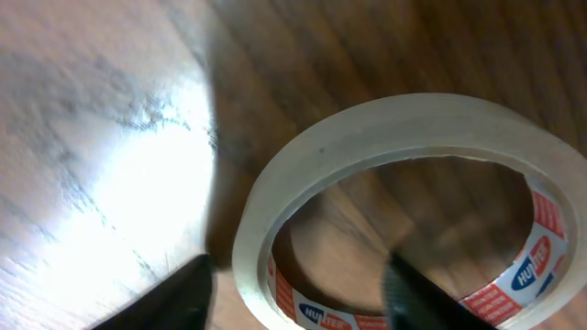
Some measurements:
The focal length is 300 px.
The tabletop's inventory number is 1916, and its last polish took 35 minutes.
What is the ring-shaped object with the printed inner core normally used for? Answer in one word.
Sticking

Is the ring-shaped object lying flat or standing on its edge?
It is lying flat on the surface.

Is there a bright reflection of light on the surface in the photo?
Yes, a bright reflection shows on the left side of the surface.

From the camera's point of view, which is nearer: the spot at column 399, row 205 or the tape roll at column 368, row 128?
tape roll at column 368, row 128

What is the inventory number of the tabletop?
The tabletop's inventory number is 1916.

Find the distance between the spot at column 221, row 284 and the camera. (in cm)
10

